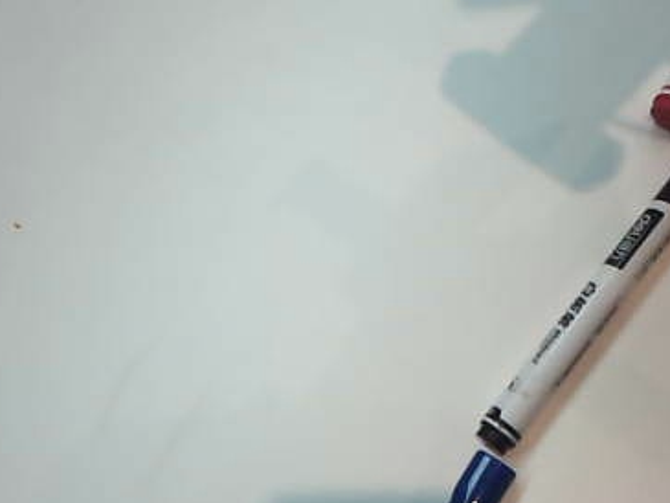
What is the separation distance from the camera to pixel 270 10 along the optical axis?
15.66 inches

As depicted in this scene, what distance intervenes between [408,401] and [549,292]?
0.229ft

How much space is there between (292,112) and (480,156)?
8.6cm

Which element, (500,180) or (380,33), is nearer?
(500,180)

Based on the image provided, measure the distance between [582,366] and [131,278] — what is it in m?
0.190

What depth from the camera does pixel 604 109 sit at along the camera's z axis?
1.134 feet

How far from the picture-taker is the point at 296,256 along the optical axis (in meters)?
0.349

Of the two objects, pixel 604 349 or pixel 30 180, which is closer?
pixel 604 349

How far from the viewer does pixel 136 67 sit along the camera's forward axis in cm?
40.1

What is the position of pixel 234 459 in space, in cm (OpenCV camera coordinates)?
(-3.9, 8.1, 32.1)

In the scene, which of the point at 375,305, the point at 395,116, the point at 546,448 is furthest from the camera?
the point at 395,116

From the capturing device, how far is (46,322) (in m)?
0.360

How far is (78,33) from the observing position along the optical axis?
41.4 centimetres

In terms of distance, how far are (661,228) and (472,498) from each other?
0.406 ft

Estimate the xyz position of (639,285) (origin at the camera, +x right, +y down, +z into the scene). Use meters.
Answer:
(0.118, 0.013, 0.314)

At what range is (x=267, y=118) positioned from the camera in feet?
1.235

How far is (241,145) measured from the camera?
0.374m

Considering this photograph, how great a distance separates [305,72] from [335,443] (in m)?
0.167

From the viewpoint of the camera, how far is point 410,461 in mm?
307

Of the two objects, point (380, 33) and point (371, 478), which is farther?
point (380, 33)

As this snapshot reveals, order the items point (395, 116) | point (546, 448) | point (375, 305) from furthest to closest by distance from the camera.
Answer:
point (395, 116)
point (375, 305)
point (546, 448)

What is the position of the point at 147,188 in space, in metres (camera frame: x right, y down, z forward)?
(-0.081, -0.027, 0.375)

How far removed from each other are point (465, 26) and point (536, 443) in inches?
7.33
